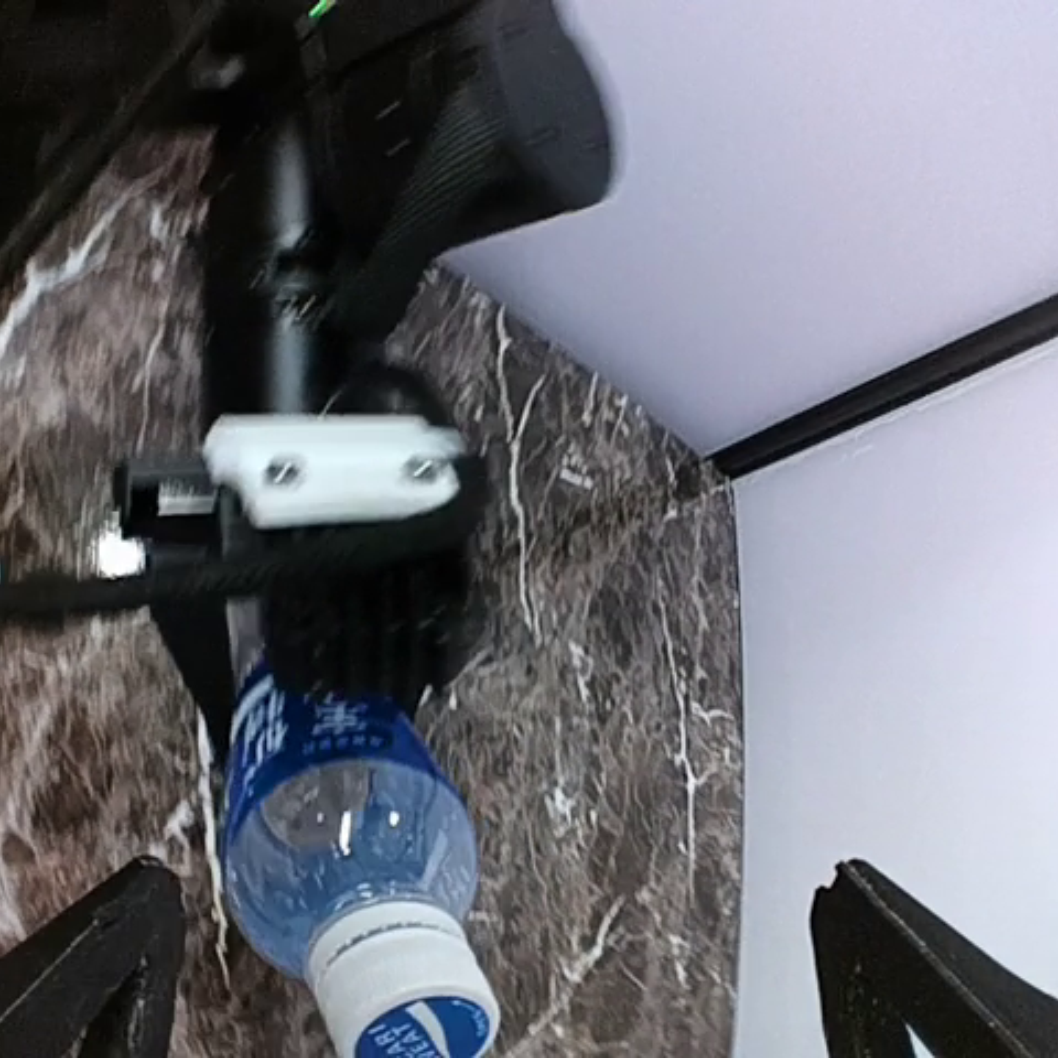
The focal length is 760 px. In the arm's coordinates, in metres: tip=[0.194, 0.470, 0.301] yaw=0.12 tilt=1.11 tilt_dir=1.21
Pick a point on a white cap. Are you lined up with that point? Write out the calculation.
White cap: at (395, 975)
Spot straight below the gripper: (309, 900)
Error right in the picture ≈ 0.003 m
Error up in the picture ≈ -0.011 m
Picture right, in the arm's axes = (cos(yaw), sin(yaw)) = (cos(0.12), sin(0.12)) = (0.993, 0.120)
Picture up, in the arm's axes = (-sin(yaw), cos(yaw)) = (-0.120, 0.993)
Move = error right · picture right + error up · picture up = 0.003 · (0.993, 0.120) + (-0.011) · (-0.120, 0.993) = (0.004, -0.011) m
Target = tip + move = (0.194, 0.470) + (0.004, -0.011) = (0.198, 0.459) m
Distance to move = √(0.004² + (-0.011)²) = 0.012 m
Lined up (within 0.02 m)? 0.012 < 0.02, so yes
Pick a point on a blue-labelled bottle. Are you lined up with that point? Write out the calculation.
Blue-labelled bottle: at (347, 836)
Spot straight below the gripper: (309, 900)
Error right in the picture ≈ 0.008 m
Error up in the picture ≈ 0.014 m
Picture right, in the arm's axes = (cos(yaw), sin(yaw)) = (cos(0.12), sin(0.12)) = (0.993, 0.120)
Picture up, in the arm's axes = (-sin(yaw), cos(yaw)) = (-0.120, 0.993)
Move = error right · picture right + error up · picture up = 0.008 · (0.993, 0.120) + 0.014 · (-0.120, 0.993) = (0.006, 0.015) m
Target = tip + move = (0.194, 0.470) + (0.006, 0.015) = (0.200, 0.485) m
Distance to move = √(0.006² + 0.015²) = 0.016 m
Lined up (within 0.02 m)? 0.016 < 0.02, so yes
